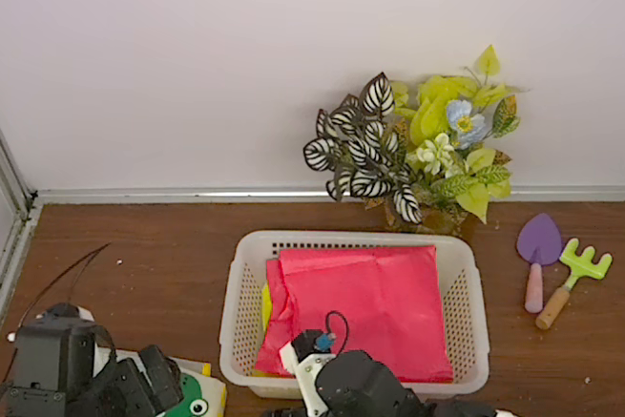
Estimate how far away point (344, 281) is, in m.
0.984
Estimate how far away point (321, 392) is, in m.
0.621
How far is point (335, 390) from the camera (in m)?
0.611
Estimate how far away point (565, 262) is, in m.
1.135
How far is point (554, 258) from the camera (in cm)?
113.9
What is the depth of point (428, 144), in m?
0.966
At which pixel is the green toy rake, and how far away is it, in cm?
(578, 262), 113.4 cm
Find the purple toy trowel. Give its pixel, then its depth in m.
(539, 241), 1.159 m
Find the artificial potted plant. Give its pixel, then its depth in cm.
(429, 152), 96.0 cm
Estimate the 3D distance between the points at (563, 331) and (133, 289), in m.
0.680
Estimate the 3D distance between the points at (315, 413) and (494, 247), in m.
0.595
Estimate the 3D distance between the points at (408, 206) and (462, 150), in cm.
13.4
